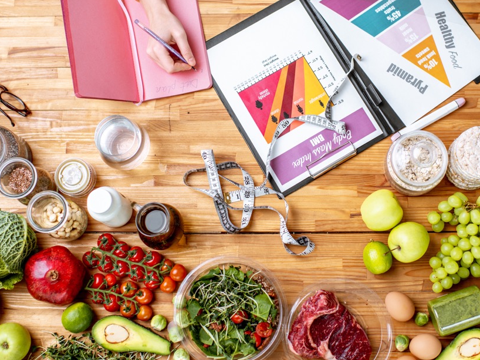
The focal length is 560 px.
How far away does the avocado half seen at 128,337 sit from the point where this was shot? ~91.2 cm
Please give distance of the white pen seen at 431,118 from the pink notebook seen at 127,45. ~56.9 cm
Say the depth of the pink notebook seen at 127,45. ~103.0 cm
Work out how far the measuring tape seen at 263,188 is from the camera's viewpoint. ~97.4 cm
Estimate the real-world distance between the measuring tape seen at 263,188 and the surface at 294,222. ~8.1 cm
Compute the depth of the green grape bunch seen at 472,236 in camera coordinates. ~92.9 cm
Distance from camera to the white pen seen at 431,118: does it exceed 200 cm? nope
